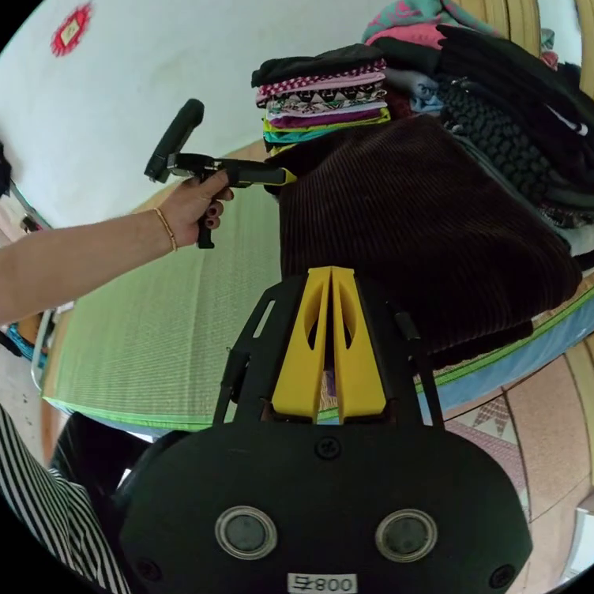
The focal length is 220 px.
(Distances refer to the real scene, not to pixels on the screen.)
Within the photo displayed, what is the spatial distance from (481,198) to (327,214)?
25.7 cm

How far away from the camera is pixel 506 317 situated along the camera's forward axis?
0.171 metres

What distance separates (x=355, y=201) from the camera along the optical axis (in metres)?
0.330

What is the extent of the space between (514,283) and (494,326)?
60mm

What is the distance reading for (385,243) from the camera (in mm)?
273

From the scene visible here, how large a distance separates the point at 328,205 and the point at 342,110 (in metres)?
0.516

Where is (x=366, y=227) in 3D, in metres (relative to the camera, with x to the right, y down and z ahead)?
(0.098, -0.098, 0.297)

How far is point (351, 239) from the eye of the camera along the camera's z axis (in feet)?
0.974

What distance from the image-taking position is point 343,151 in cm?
41.7

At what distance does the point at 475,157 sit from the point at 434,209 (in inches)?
12.35

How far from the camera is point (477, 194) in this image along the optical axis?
0.840 ft

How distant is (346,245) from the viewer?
296 mm

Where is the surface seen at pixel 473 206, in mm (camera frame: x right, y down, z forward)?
(262, -134, 249)

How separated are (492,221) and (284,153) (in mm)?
471

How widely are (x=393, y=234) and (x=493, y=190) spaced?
8.30 inches

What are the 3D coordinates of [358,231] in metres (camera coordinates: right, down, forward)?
(0.086, -0.092, 0.300)

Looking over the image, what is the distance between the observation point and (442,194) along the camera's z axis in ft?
0.921

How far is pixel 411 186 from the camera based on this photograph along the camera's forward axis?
0.311 m
